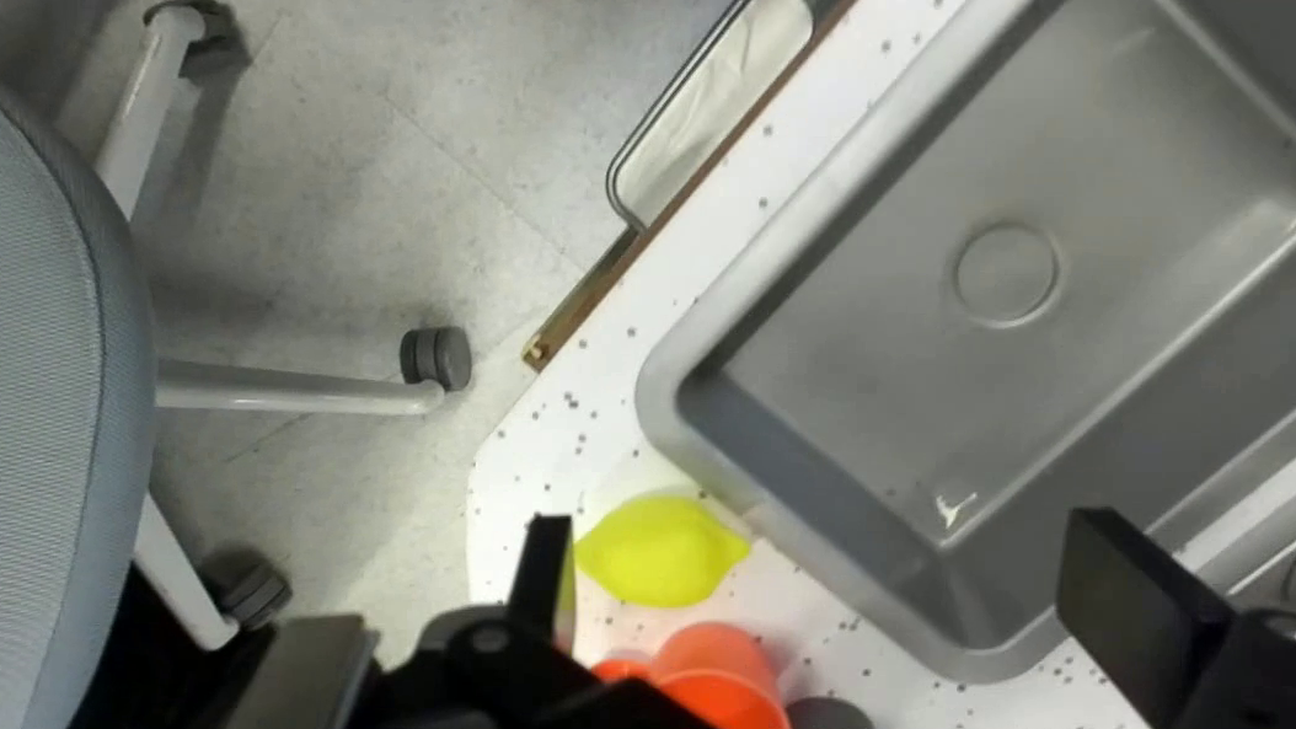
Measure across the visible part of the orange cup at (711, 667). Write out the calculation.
Actual size ≈ 5.3 cm
Endpoints: (668, 639), (786, 717)
Size in pixels = √((786 - 668)² + (717 - 639)²) = 141 px
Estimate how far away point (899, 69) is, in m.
0.268
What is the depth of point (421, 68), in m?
0.817
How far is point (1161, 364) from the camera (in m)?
0.346
